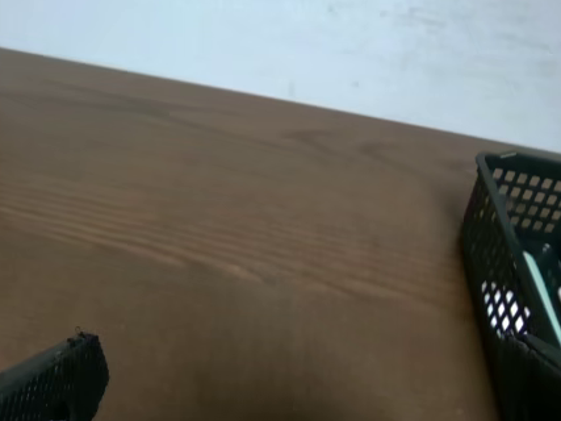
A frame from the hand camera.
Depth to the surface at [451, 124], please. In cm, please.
60.6
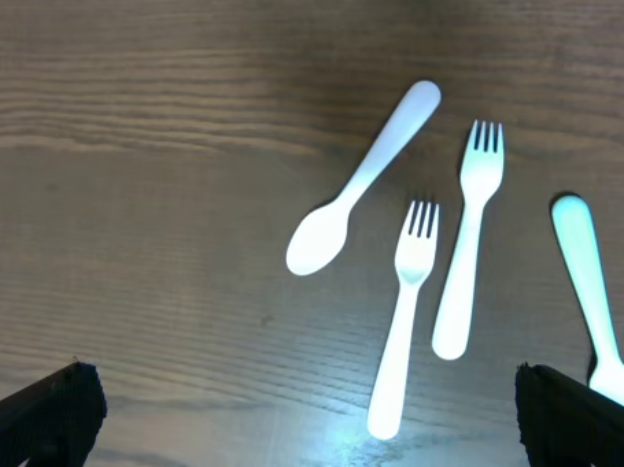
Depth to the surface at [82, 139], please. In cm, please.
35.2
